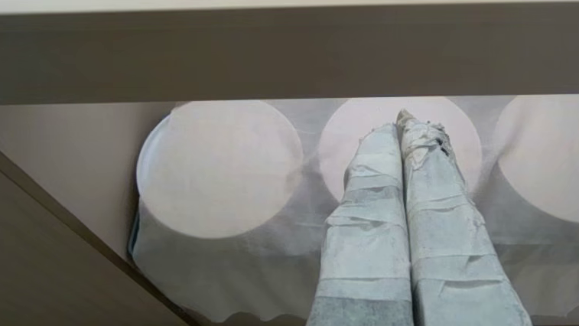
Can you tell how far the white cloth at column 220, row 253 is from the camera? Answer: 70.8 centimeters.
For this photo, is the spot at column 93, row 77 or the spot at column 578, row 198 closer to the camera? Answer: The spot at column 93, row 77.
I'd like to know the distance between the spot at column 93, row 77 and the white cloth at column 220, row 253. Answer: 38.0 centimeters.
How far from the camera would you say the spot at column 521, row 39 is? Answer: 30.5 centimeters.
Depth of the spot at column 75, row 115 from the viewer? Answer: 62.4 centimeters.
